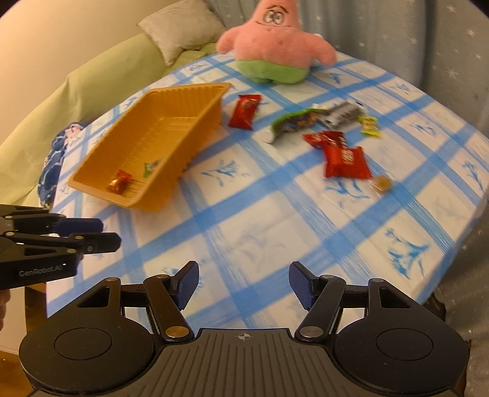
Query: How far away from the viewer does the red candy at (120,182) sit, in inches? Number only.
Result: 13.4
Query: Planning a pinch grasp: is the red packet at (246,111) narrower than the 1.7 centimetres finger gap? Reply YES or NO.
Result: NO
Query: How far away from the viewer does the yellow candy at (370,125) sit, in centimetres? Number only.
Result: 29.8
